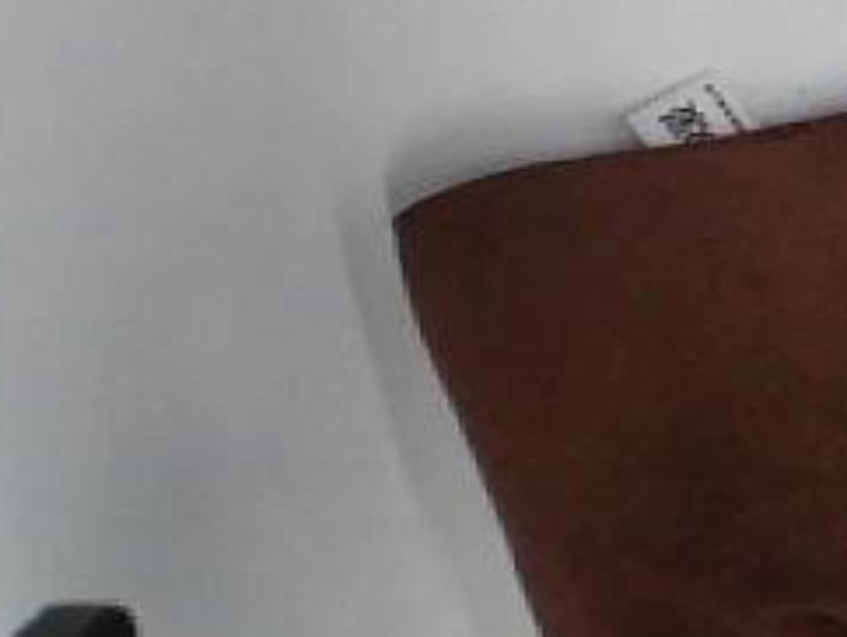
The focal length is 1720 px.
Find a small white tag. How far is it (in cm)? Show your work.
Pixel: (691, 110)
Edges: (632, 123), (735, 102)
Apparent size = sqrt((735 - 632)^2 + (123 - 102)^2) = 105 px
Physical size: about 2.3 cm
Distance = focal length * physical size / apparent size = 1720 * 2.3 / 105 = 37.7 cm
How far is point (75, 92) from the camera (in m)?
0.337
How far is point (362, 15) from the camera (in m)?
0.352
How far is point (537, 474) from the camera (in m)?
0.322
